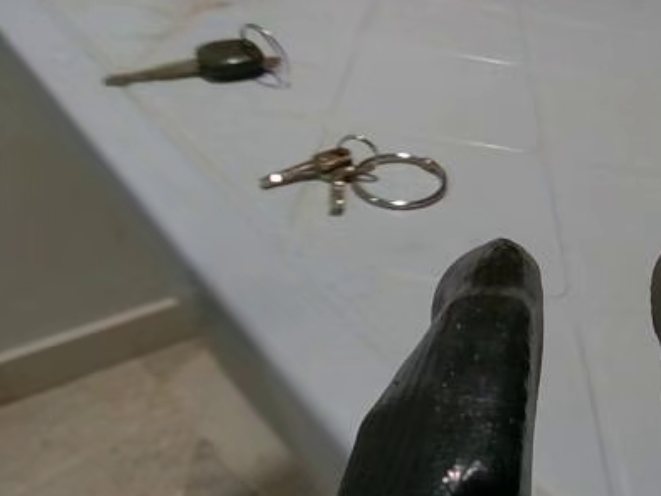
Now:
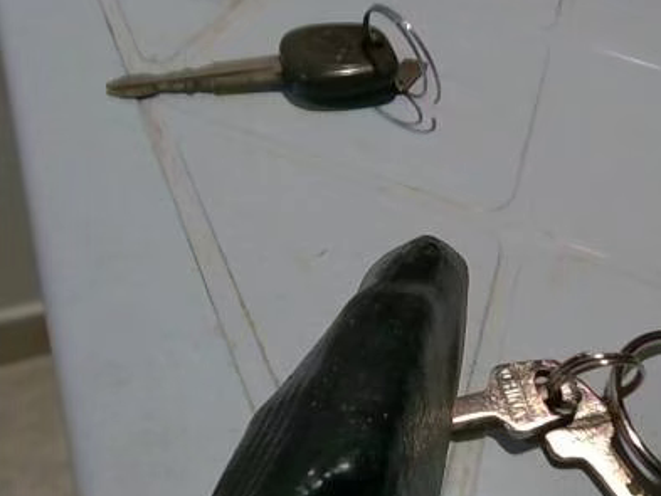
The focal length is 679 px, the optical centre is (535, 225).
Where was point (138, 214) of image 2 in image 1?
[139, 128]
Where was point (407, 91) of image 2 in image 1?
[271, 70]
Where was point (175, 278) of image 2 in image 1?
[165, 148]
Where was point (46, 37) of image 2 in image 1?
[57, 62]
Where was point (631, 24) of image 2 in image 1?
[411, 29]
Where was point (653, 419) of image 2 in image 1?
[397, 178]
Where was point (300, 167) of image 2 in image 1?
[217, 106]
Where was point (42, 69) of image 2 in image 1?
[62, 77]
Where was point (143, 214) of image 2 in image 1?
[142, 128]
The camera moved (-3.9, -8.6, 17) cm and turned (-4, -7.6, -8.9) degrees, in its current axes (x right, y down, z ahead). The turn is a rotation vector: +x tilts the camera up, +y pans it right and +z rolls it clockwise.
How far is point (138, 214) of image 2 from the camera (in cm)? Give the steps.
Match in image 1: (139, 128)
Lens distortion: small
Without the rotation = (139, 128) rotated by (4, 7.6, 8.9) degrees = (268, 36)
Parallax in y = 36 - 214 = -178 px
Pixels from centre = 36 - 225 = -189 px
Depth = (focal length * move down - pixels from centre * move ahead) / parallax = (679 * (-8.6) - (-189) * 17) / (-178) = (-5839.4 - (-3213)) / (-178) = -2626.4 / (-178) = 14.8 cm
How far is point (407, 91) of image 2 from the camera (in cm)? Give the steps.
Match in image 1: (271, 70)
Lens distortion: small
Without the rotation = (271, 70) rotated by (4, 7.6, 8.9) degrees = (395, -5)
Parallax in y = -5 - 91 = -96 px
Pixels from centre = -5 - 225 = -230 px
Depth = (focal length * move down - pixels from centre * move ahead) / parallax = (679 * (-8.6) - (-230) * 17) / (-96) = (-5839.4 - (-3910)) / (-96) = -1929.4 / (-96) = 20.1 cm
